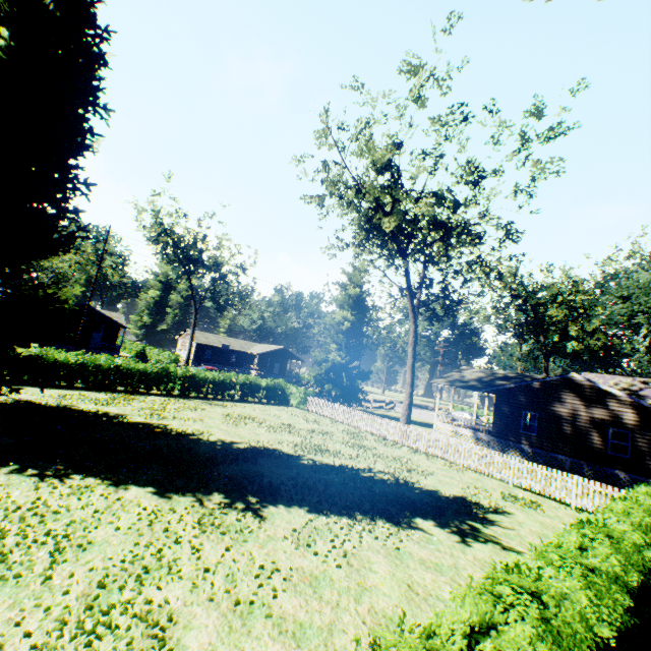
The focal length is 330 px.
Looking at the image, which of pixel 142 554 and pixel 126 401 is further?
pixel 126 401

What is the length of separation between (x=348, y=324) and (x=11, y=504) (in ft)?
95.1

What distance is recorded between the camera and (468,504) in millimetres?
12250

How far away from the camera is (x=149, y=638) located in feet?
14.6

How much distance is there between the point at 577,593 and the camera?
430 centimetres

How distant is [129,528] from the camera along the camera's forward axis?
22.5ft

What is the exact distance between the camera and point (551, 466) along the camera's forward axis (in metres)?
22.5

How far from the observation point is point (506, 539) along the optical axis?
9.71 m

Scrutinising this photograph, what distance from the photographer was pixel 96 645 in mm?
4223

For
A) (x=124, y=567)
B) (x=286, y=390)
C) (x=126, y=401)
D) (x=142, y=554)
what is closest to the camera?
(x=124, y=567)

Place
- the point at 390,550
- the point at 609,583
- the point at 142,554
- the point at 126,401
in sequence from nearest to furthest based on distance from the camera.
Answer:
1. the point at 609,583
2. the point at 142,554
3. the point at 390,550
4. the point at 126,401

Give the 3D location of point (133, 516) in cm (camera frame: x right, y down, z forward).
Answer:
(-434, 431, 736)

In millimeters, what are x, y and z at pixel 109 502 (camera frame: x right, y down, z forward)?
(-5139, 4220, 7738)

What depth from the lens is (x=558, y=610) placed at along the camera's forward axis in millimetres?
4027

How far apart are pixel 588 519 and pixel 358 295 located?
98.1ft

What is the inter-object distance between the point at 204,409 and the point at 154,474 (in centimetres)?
1171

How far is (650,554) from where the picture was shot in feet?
20.4

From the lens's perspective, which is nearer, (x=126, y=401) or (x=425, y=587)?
(x=425, y=587)

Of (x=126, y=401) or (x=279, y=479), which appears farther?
(x=126, y=401)

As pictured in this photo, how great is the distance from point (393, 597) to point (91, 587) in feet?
17.1

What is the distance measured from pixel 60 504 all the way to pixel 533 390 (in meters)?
27.4

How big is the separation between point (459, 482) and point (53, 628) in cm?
1476

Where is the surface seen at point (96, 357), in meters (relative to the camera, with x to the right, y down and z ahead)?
(-15.32, 2.14, 21.73)
